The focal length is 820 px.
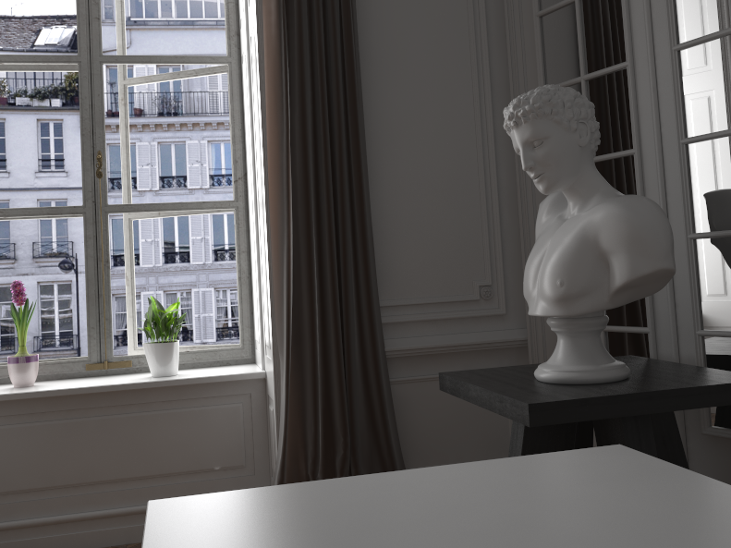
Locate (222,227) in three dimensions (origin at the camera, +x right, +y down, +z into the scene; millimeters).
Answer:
(-1204, -391, 6876)

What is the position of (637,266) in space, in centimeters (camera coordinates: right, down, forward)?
(75, -2, 226)

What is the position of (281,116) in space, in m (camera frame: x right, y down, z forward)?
(-0.35, -0.65, 3.34)

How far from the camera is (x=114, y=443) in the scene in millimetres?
3638

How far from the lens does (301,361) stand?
3.35 m

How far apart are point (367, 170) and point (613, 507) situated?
2422mm

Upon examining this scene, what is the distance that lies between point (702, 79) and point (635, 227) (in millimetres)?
818

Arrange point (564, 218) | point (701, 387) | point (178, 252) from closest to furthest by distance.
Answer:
point (701, 387) < point (564, 218) < point (178, 252)

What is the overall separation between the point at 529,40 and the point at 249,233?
5.41 feet

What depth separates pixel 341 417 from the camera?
331 centimetres

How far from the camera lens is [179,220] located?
6.82 meters

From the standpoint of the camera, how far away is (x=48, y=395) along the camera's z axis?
3.53 meters

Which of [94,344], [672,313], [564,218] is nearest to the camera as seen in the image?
[564,218]

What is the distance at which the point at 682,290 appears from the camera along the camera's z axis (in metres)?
2.88

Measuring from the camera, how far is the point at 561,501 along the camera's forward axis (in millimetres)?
1280

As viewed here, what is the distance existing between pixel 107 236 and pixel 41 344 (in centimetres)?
302

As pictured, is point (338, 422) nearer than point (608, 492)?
No

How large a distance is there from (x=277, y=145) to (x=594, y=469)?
222 cm

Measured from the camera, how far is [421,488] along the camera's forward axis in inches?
55.2

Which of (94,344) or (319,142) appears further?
(94,344)

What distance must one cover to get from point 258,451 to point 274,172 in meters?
1.30

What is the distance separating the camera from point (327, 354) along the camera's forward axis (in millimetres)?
3379

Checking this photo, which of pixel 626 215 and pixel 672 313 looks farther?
pixel 672 313
